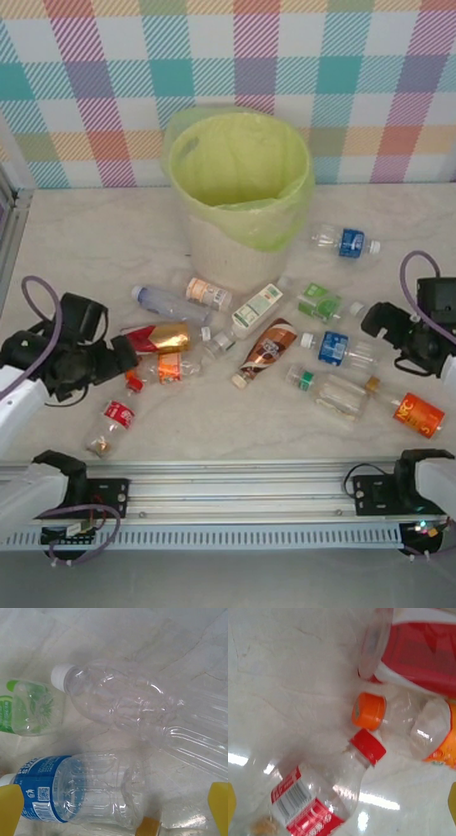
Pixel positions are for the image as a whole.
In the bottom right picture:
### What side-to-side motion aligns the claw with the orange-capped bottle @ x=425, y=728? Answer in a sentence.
In the left-right direction, the orange-capped bottle @ x=425, y=728 is displaced from the claw by 0.070 meters to the right.

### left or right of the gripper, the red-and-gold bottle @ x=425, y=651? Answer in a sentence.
The side of the gripper that the red-and-gold bottle @ x=425, y=651 is on is the right.

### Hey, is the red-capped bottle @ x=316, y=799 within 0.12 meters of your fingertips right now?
Yes.

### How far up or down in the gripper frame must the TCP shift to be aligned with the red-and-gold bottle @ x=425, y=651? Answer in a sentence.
The up/down move of the end effector in its own frame that lines it up with the red-and-gold bottle @ x=425, y=651 is 0.046 meters up.

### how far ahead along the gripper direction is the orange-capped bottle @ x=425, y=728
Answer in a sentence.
The orange-capped bottle @ x=425, y=728 lies ahead of the gripper tips, along the gripper axis, by 0.086 meters.

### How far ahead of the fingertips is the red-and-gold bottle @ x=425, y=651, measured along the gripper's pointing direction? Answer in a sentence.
Projected onto the approach axis, the distance from the fingertips to the red-and-gold bottle @ x=425, y=651 comes to 0.079 meters.

